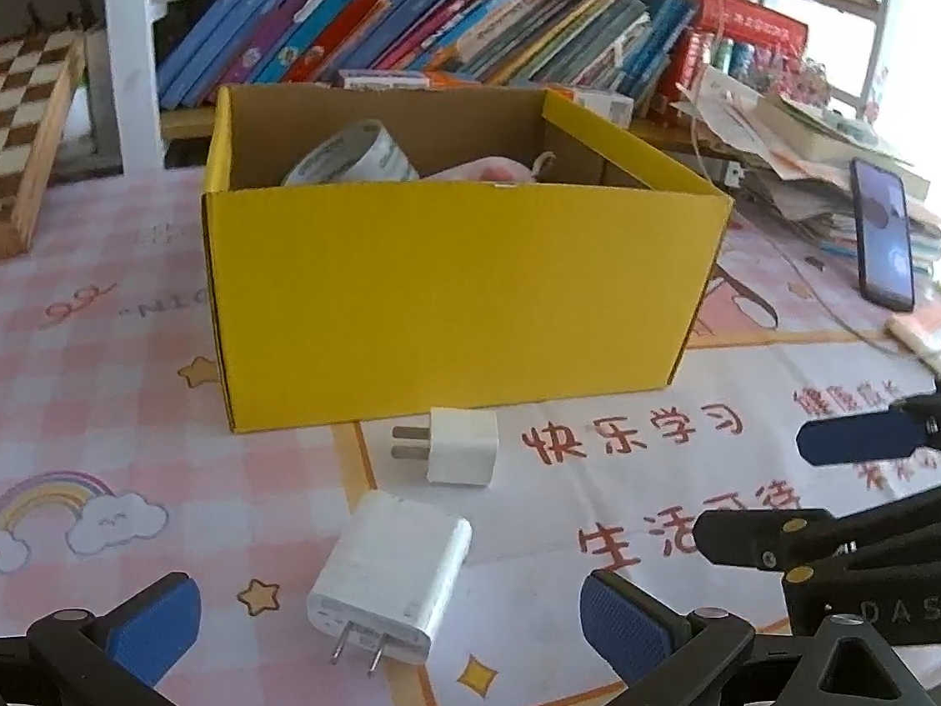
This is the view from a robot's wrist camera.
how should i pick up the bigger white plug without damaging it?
grip the body's sides, not the metal prongs
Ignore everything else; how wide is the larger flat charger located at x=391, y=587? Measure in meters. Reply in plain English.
0.044 m
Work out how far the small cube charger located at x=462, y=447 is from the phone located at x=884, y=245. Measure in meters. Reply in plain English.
It's about 0.554 m.
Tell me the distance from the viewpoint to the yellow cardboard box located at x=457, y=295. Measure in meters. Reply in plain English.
Approximately 0.260 m.
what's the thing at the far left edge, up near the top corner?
it's a wooden board with a brown and white checkered pattern, like a chessboard.
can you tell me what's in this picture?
a yellow box and two white plug chargers sit on a pink and white printed tablecloth, with a row of books behind, a phone on the right and black gripper parts in the foreground.
